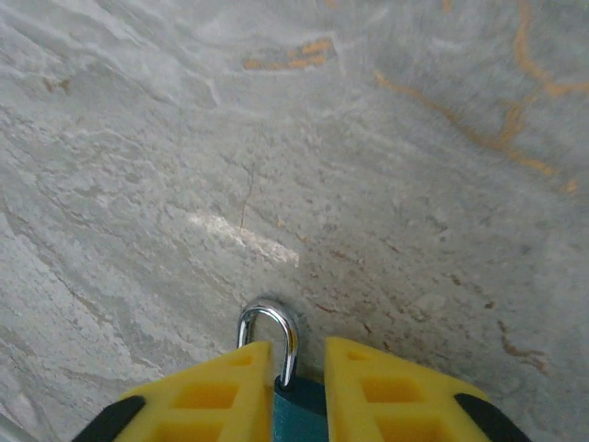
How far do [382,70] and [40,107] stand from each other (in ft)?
0.374

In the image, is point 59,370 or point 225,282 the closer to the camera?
point 225,282

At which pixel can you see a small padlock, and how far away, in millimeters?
(296, 406), 100 millimeters

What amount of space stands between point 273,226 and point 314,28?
0.050 m

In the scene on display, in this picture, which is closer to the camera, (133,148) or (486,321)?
(486,321)

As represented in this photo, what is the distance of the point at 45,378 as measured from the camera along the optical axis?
15.9 cm

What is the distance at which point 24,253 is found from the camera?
14.3 cm

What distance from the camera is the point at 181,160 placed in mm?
106

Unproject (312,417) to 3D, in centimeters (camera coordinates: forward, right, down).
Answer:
(9.8, 0.5, 5.4)

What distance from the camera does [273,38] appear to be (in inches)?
3.45

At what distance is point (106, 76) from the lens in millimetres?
108

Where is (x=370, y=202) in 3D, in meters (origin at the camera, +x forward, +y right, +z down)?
(0.089, 0.018, -0.005)

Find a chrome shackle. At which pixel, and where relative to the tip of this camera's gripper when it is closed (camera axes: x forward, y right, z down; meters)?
[292,343], offset (0.010, -0.002, 0.000)

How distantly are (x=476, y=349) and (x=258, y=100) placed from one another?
83mm

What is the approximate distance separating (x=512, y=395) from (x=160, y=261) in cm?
10.6

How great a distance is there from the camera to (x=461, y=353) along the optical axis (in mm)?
89

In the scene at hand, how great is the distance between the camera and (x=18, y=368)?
16.4cm

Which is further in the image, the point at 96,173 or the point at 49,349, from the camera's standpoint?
the point at 49,349

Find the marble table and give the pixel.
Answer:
[367,166]

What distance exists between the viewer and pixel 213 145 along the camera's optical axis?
101 millimetres
